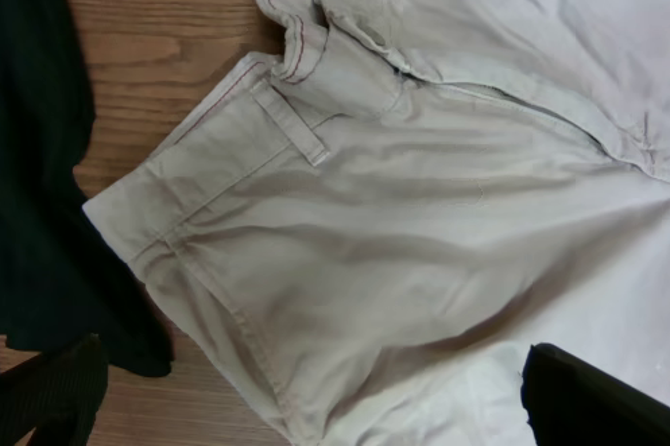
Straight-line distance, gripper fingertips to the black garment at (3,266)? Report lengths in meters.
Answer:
0.252 m
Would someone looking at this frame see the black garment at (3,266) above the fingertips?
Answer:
yes
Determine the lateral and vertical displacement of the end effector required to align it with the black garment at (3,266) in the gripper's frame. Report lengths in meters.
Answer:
left 0.190 m and down 0.076 m
